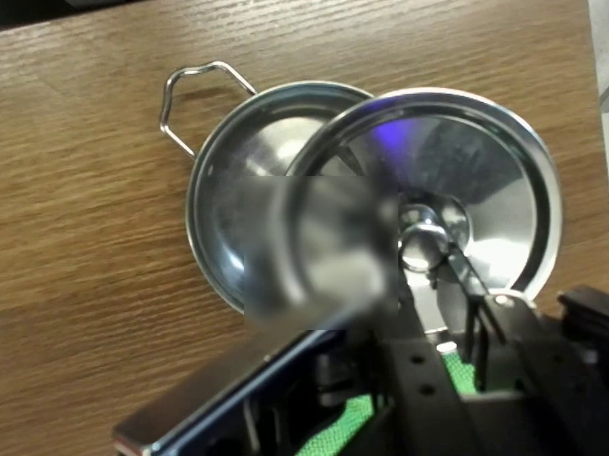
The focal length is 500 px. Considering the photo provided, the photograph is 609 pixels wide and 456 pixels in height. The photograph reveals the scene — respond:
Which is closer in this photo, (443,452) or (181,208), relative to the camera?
(443,452)

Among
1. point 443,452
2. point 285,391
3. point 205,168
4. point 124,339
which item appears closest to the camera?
point 443,452

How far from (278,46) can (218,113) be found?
0.04 meters

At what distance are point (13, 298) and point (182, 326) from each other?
0.231 ft

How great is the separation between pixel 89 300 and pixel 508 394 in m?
0.19

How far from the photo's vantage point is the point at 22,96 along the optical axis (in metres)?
0.21

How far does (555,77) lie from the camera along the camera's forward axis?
225 millimetres

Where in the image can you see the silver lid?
(445, 170)

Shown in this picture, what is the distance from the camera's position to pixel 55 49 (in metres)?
0.21

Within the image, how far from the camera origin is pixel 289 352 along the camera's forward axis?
0.348 ft

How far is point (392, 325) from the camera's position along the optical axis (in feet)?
0.38

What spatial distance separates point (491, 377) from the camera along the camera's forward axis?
11.2 centimetres

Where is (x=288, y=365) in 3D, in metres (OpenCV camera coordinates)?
(-0.003, 0.028, 0.102)

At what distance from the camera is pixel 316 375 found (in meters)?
0.12

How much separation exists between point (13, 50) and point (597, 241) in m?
0.27

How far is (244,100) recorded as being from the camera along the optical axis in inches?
8.66

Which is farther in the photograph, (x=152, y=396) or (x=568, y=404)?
(x=152, y=396)

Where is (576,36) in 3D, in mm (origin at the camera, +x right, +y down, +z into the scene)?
(126, -89, 223)
